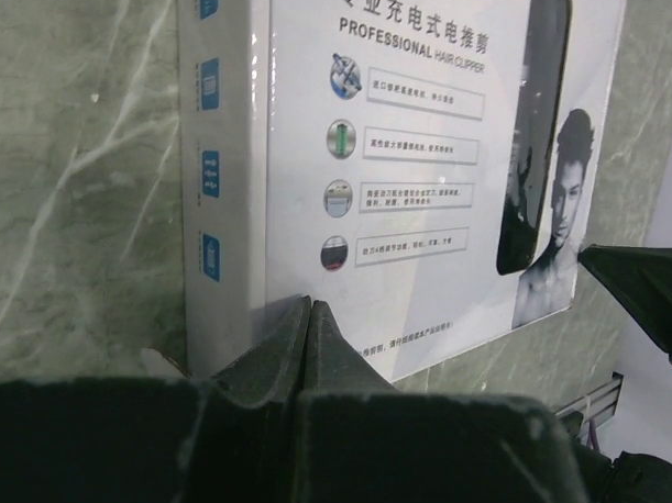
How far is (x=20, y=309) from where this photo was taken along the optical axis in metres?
0.146

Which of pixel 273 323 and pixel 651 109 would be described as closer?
pixel 273 323

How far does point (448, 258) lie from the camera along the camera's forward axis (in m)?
0.202

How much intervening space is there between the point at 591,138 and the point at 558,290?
0.334 ft

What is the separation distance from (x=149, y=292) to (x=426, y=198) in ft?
0.399

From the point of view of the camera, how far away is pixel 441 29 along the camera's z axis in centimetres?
17.0

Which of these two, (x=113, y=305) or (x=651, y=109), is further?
(x=651, y=109)

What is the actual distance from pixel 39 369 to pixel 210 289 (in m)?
0.068

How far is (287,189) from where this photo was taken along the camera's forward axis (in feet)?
0.453

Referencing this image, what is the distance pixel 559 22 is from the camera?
0.225 m

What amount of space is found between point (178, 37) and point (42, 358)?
5.11 inches

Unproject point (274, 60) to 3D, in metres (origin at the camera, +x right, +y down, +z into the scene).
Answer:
(-0.018, -0.056, 0.127)

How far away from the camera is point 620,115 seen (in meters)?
0.480

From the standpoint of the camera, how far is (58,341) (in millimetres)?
156

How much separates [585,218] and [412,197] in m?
0.189

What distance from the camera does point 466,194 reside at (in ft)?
0.662

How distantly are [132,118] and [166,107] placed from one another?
0.014 meters

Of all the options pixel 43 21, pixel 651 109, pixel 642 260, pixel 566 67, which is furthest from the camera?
pixel 651 109

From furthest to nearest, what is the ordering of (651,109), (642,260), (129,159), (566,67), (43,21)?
(651,109) > (642,260) > (566,67) > (129,159) > (43,21)

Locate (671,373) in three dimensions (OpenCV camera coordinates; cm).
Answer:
(52.0, 19.0, 66.5)

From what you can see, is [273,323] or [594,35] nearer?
[273,323]

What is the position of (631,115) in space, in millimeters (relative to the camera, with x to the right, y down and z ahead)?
(343, -157, 501)

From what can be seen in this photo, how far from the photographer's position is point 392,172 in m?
0.167
